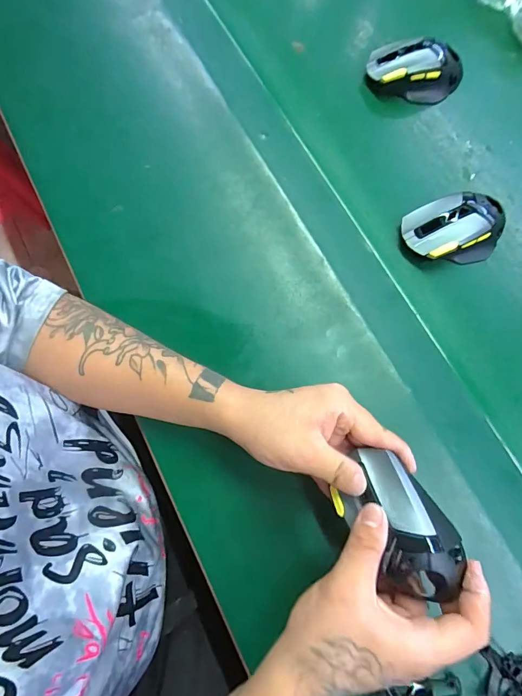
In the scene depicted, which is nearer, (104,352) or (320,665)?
(320,665)

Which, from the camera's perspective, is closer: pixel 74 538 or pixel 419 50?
pixel 74 538

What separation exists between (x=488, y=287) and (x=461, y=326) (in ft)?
0.175

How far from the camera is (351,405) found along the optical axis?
29.5cm

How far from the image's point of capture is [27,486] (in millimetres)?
276

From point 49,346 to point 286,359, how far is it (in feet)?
0.713

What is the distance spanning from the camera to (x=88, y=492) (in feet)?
1.100

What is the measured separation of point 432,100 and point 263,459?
0.465 m

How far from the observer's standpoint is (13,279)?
32.4 centimetres

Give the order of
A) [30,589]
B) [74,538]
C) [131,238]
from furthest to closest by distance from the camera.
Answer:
[131,238]
[74,538]
[30,589]

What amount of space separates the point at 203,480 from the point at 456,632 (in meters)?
0.233

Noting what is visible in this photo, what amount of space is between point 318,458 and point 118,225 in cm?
33.5

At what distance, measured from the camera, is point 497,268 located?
40.3cm

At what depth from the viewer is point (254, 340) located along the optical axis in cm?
38.7

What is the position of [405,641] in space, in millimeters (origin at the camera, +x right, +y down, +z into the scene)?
(90, 183, 232)

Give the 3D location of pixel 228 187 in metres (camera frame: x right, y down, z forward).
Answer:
(-0.038, -0.184, 0.428)

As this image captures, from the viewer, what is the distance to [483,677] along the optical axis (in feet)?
1.009

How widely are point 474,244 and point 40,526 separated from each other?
465 millimetres

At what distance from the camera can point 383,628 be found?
23.4 centimetres

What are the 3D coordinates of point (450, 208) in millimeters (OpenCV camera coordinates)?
(196, -144, 385)

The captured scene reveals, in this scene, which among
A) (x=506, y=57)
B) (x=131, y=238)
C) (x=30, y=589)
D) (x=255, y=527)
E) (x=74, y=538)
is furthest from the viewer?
(x=506, y=57)

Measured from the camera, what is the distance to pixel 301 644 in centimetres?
24.3

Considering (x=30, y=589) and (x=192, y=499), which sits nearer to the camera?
(x=30, y=589)
